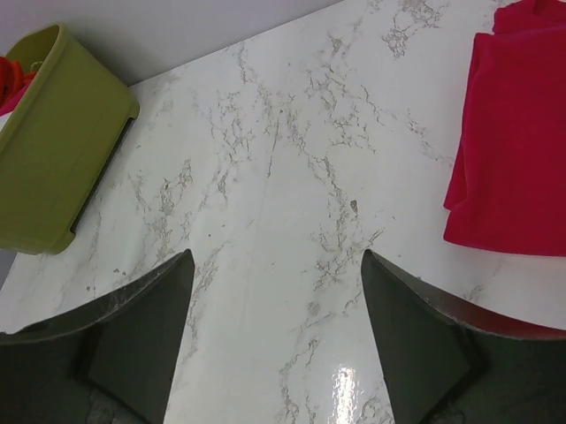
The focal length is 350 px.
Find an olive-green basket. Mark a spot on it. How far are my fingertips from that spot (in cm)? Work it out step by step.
Where the fingertips would meet: pixel (276, 261), depth: about 14.9 cm
Olive-green basket: pixel (59, 134), depth: about 53.4 cm
Forward = object depth - fingertip depth = 53.4 - 14.9 = 38.5 cm
Right of the fingertips: about -34.4 cm
Down from the fingertips: about -14.3 cm
Distance = sqrt(forward^2 + right^2 + down^2) = sqrt(38.5^2 + (-34.4)^2 + (-14.3)^2) = 53.6 cm
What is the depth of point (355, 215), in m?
0.335
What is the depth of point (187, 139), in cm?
53.6
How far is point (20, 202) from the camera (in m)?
0.508
